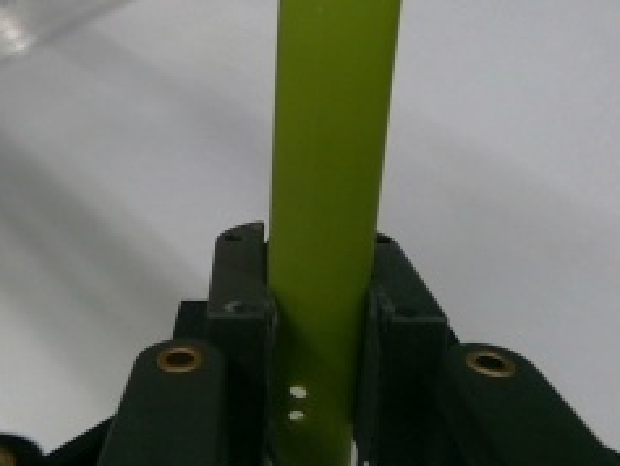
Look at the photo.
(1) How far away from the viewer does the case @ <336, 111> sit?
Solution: 74 mm
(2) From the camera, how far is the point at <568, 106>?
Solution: 267 mm
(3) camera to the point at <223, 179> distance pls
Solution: 222 mm
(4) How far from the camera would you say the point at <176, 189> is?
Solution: 216 mm
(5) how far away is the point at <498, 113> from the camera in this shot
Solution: 260 mm
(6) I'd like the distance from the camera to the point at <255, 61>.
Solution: 273 mm
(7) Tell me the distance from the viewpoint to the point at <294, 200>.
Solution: 78 mm
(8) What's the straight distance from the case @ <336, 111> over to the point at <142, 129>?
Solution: 181 mm
